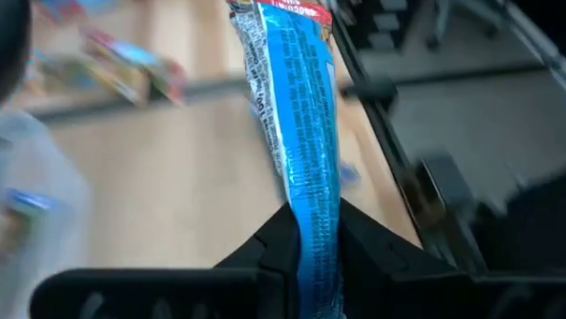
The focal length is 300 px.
The distance from the camera to the blue-wrapped granola bar @ (x=297, y=139) is 3.5 in.
The estimated depth of the spot at pixel (x=28, y=109) from the camera is 13.0 in.
In this image, the depth of the spot at pixel (x=518, y=149) is roughly 52.4 in.
The spot at pixel (x=334, y=227) sits 3.4 in from the camera.
Out of the spot at pixel (x=438, y=123) and the spot at pixel (x=254, y=65), closest to the camera is the spot at pixel (x=254, y=65).
Relative to the spot at pixel (x=284, y=37), the spot at pixel (x=98, y=49) is further back by 9.8 in.
